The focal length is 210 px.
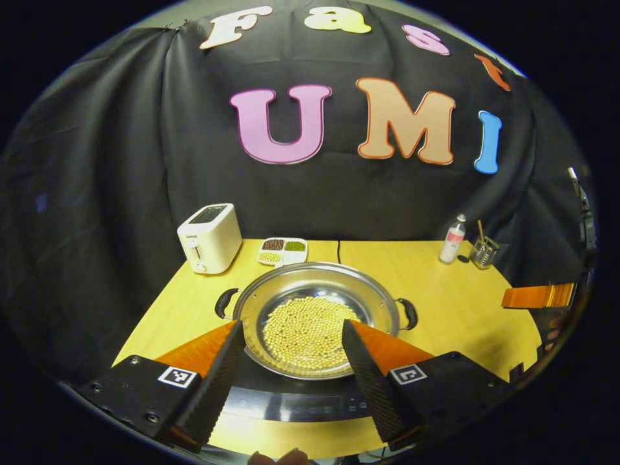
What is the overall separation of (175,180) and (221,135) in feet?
0.846

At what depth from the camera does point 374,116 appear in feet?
1.614

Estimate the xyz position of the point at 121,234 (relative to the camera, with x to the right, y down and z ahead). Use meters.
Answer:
(-0.617, 0.003, 0.467)

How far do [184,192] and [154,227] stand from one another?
0.188 meters

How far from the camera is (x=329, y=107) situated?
494 millimetres

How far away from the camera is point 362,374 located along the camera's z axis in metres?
0.081

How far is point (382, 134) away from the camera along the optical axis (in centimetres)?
52.2

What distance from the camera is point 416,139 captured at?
522mm

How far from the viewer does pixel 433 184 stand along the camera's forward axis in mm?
615

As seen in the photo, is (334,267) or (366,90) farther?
(366,90)

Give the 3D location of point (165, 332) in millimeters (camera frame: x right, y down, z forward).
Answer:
(-324, 261, 333)

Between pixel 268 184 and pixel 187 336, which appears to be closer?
pixel 187 336

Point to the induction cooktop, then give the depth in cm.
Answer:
[290, 393], 23.1 cm

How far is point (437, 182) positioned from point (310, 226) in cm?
49.7

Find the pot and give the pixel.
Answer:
[316, 316]

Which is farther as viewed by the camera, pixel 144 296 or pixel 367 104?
pixel 144 296

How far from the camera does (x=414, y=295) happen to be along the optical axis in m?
0.487

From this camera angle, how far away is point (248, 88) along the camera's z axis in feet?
1.530

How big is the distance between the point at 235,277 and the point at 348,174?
0.485 m
